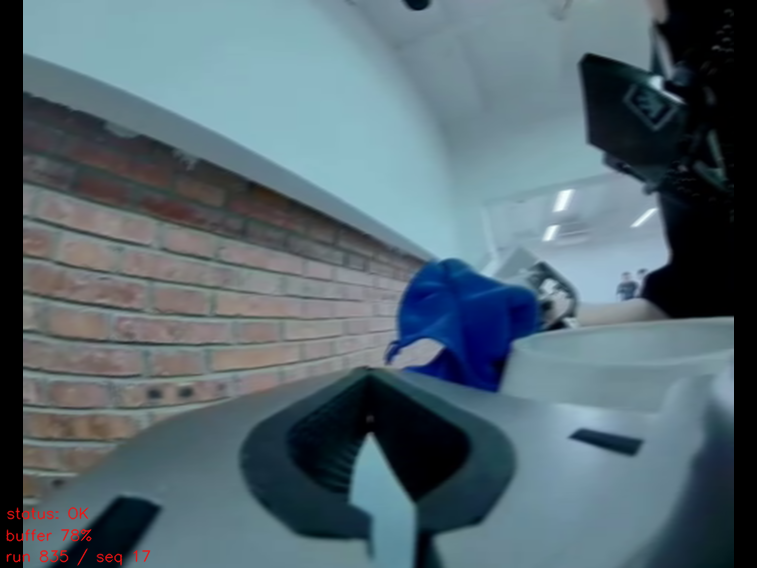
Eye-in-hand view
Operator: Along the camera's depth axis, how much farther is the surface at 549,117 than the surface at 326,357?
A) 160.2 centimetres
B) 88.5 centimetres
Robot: B) 88.5 centimetres
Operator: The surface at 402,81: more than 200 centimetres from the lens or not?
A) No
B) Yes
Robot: A) No
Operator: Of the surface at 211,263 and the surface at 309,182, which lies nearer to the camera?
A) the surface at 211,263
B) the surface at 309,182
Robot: A) the surface at 211,263
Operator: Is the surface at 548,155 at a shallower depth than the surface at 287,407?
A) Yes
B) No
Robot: B) No
